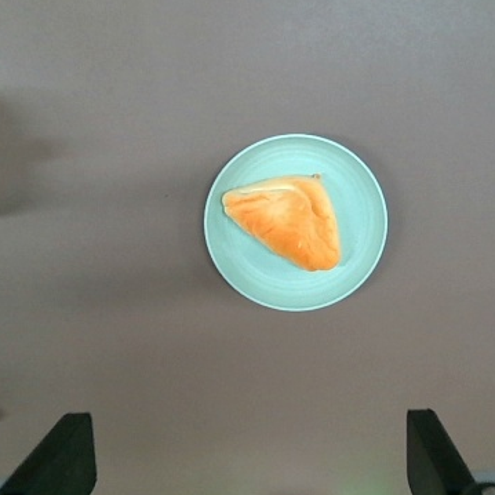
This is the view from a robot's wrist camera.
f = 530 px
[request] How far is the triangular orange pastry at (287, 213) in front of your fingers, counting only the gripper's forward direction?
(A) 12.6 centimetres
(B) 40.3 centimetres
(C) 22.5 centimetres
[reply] B
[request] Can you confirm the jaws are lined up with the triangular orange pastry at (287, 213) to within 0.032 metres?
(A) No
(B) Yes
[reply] B
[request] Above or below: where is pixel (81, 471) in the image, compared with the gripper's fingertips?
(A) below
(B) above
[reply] A
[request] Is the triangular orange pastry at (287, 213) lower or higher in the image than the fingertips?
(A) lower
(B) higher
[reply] B
